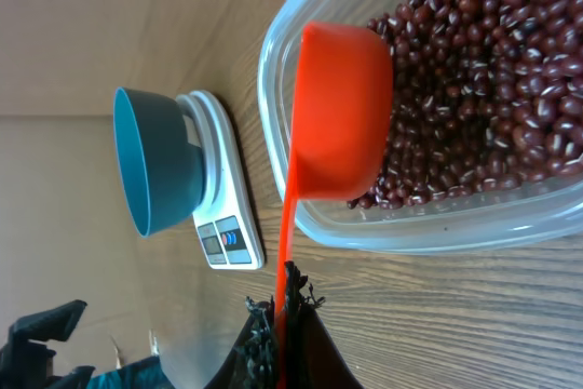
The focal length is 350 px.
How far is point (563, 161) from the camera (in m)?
0.111
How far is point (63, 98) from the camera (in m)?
0.876
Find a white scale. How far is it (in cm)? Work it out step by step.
Pixel: (224, 216)
Edge pixels: (193, 92), (236, 268)
Size in pixels = √((236 - 193)² + (268 - 92)²) = 181 px
Real size ≈ 20.6 cm
Distance = focal length · real size / size in pixels = 350 · 20.6 / 181 = 39.8 cm
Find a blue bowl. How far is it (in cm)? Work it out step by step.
Pixel: (161, 161)
Edge pixels: (146, 92), (173, 224)
Size in pixels = √((173 - 146)² + (224 - 92)²) = 135 px
Real size ≈ 13.9 cm
Distance = focal length · real size / size in pixels = 350 · 13.9 / 135 = 36.0 cm
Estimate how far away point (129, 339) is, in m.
1.069
